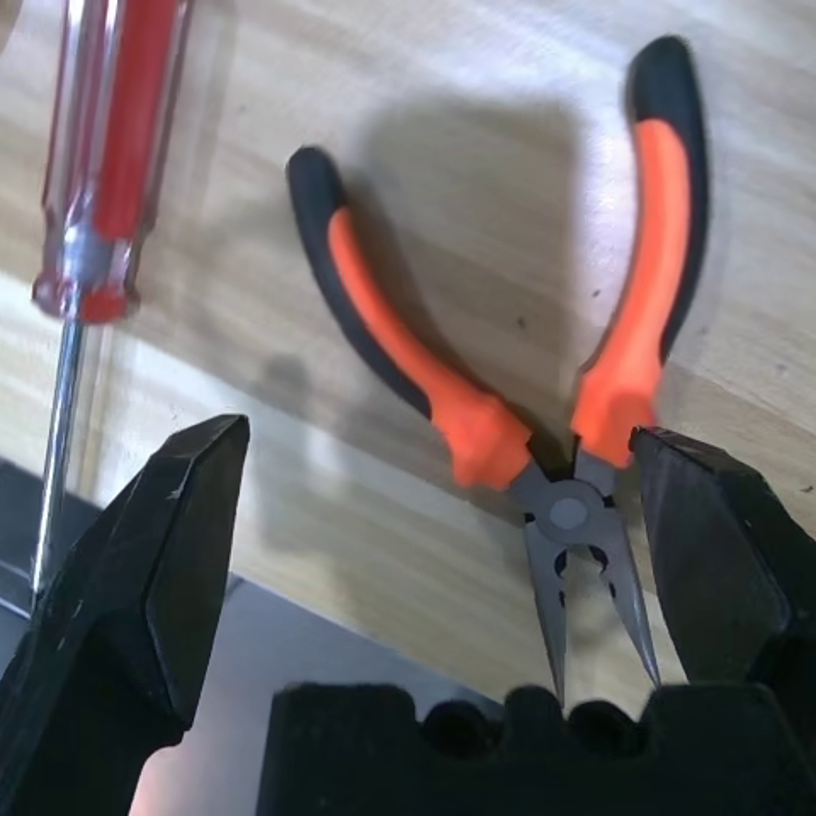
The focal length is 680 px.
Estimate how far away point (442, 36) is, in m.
0.155
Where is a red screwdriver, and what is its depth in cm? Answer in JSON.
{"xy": [121, 50], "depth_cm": 14.4}
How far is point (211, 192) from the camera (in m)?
0.173
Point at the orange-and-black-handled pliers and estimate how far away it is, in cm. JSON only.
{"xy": [572, 510], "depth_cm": 16.3}
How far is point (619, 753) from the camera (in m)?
0.063
